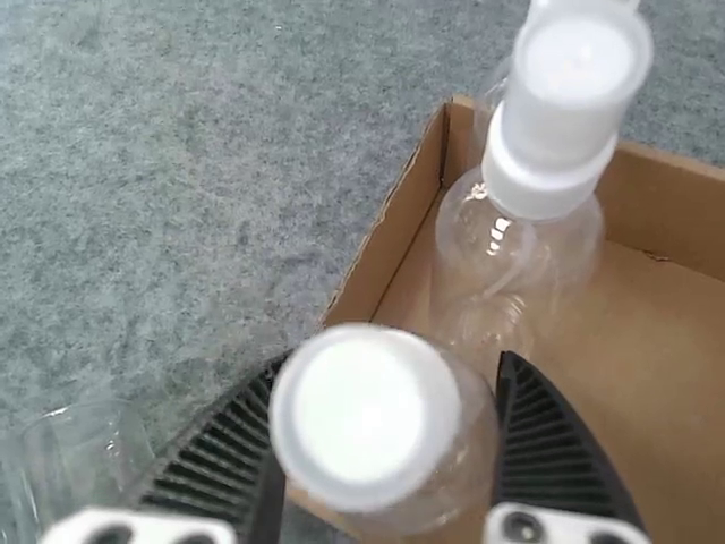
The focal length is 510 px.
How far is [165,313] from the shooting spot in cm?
22.3

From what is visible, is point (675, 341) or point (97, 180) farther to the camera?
point (97, 180)

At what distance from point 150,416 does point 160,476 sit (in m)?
0.129

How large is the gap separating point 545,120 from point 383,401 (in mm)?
52

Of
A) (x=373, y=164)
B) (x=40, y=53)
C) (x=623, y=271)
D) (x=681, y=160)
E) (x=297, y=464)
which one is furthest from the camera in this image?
(x=40, y=53)

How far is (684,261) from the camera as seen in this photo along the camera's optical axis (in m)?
0.217

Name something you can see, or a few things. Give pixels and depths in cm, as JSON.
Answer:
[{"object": "capped bottle", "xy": [363, 414], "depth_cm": 6.9}]

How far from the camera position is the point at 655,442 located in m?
0.187

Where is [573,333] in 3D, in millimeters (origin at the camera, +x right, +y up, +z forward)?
(82, -25, 208)

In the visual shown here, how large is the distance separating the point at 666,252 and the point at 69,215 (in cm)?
27.6

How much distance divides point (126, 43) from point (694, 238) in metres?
0.327

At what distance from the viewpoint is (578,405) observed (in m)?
0.195

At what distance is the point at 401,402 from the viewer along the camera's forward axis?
7.1 centimetres

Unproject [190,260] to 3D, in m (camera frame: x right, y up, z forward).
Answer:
(-0.084, 0.006, 0.236)

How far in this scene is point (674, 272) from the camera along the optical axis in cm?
21.8

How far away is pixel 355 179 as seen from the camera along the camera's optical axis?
0.834 feet

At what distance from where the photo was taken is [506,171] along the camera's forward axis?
0.334ft

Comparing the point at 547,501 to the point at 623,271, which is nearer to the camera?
the point at 547,501
